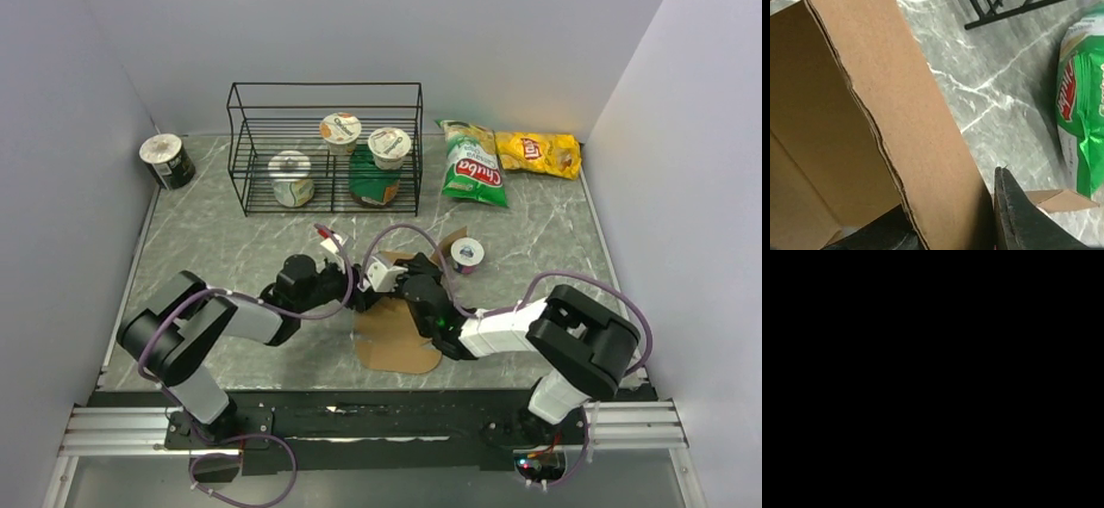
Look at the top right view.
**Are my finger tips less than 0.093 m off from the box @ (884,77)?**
yes

